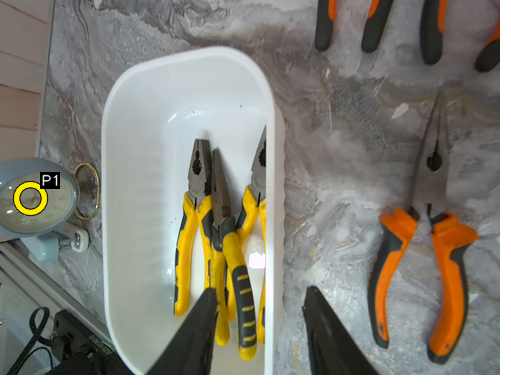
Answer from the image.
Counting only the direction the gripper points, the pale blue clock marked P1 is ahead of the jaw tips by 148 mm.
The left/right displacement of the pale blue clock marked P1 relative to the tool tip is 266 mm to the left.
